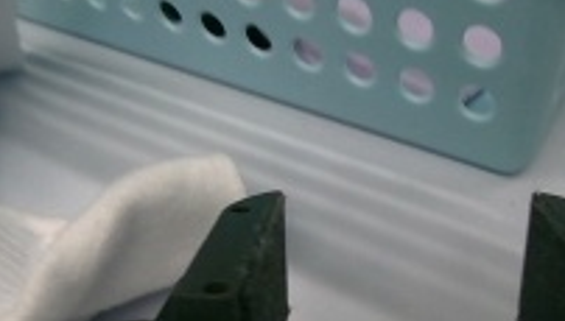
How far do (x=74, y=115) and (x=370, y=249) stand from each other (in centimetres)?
10.2

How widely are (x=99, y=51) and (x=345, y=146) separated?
0.314 ft

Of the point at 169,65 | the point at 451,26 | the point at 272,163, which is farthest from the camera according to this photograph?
the point at 169,65

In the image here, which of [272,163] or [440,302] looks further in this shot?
[272,163]

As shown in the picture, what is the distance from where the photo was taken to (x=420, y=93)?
14.4cm

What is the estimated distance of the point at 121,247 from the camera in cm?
10.7

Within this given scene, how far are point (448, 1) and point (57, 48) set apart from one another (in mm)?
143

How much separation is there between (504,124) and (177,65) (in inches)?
4.10

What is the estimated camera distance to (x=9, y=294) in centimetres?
10.8

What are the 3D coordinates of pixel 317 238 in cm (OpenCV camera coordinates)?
(0.9, 1.9, 14.2)

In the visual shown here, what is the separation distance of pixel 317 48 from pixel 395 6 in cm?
2.8

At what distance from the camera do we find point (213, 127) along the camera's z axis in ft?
0.576

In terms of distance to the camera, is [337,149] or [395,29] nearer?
[395,29]

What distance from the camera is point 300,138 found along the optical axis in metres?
0.167

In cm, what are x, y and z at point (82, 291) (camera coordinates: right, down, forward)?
(-3.2, 2.2, 10.1)

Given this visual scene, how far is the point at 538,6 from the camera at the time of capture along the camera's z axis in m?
0.109

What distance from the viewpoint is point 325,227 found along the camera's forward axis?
0.474 feet

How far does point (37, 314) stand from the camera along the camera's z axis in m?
0.097

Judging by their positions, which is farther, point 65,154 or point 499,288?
point 65,154

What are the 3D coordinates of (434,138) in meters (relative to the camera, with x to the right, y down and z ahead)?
(0.038, -0.006, 0.149)

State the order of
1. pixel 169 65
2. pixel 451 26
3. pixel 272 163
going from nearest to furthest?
1. pixel 451 26
2. pixel 272 163
3. pixel 169 65

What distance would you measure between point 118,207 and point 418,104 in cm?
7.5

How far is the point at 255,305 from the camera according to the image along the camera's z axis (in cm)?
7.4
